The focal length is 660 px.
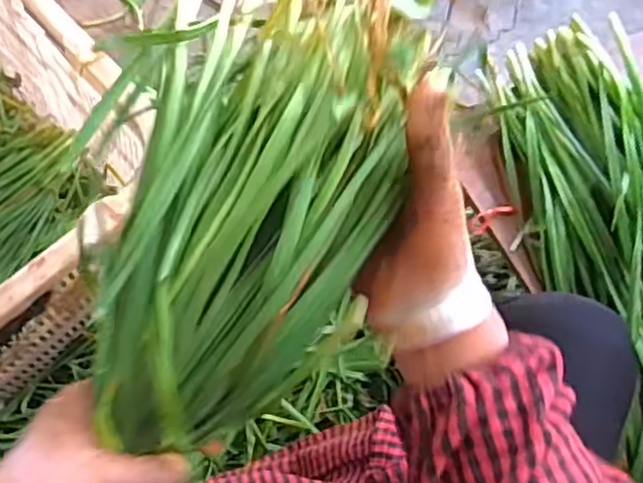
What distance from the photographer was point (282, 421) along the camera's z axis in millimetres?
734

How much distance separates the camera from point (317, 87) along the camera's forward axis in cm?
32.0

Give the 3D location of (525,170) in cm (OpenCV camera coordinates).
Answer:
(18.9, -6.3, 67.6)

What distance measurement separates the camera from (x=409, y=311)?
36.9 cm

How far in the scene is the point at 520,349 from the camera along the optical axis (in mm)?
368

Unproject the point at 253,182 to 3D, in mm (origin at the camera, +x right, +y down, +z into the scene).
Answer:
(-34, -27, 321)

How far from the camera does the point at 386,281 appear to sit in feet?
1.23

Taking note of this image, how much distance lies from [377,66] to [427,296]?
122mm

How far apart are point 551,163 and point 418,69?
372 mm

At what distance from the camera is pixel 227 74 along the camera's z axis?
1.137 feet

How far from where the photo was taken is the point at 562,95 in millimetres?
690

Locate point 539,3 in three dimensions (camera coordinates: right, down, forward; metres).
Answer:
(0.339, -0.372, 1.185)

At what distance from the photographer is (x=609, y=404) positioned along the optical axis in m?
0.52

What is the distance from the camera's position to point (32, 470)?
0.31 meters

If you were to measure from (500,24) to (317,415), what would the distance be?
0.72 m

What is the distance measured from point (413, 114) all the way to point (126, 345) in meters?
0.18

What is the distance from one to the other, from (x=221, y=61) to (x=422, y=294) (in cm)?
16.0

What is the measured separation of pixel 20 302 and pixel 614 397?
480 mm
